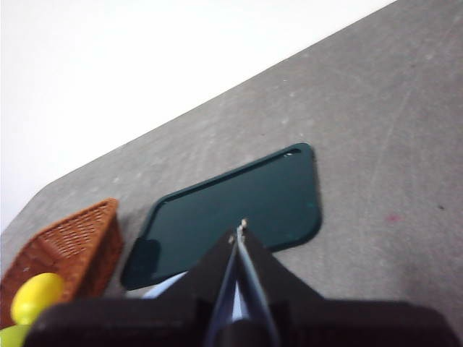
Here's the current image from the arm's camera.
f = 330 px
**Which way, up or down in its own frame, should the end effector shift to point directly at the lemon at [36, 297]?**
Move the gripper down.

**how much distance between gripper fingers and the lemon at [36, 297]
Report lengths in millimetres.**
366 mm in a straight line.

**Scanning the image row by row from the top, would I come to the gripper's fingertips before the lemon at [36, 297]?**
Yes.

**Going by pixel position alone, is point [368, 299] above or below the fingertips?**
Point [368, 299] appears below the fingertips in the picture.

